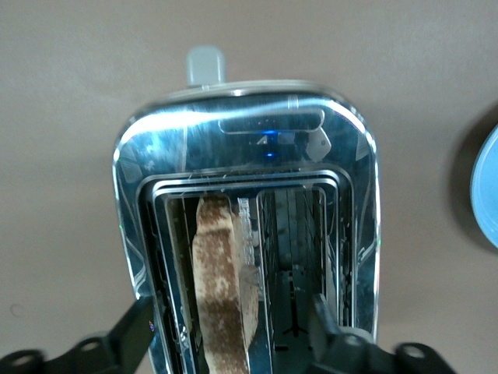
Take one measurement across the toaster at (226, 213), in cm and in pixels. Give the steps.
True size ≈ 14.9 cm
Endpoints: (118, 213), (379, 213)
Size in the image = 379 − 118 = 261 px
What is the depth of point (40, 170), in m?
0.364
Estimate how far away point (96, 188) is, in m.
0.365
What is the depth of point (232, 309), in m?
0.137
